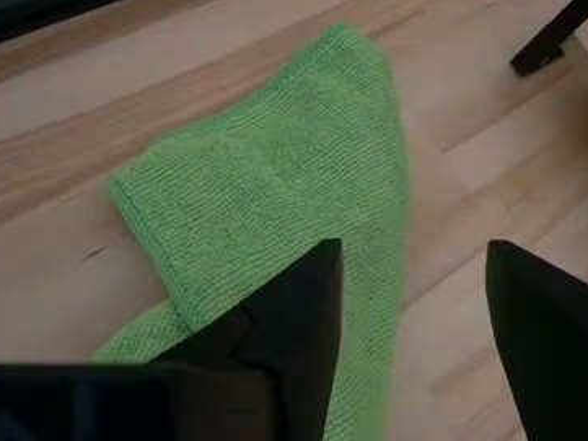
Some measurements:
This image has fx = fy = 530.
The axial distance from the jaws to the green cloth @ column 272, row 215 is 7.8 cm.
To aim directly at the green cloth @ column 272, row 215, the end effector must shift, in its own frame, down.
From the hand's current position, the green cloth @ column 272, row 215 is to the left.
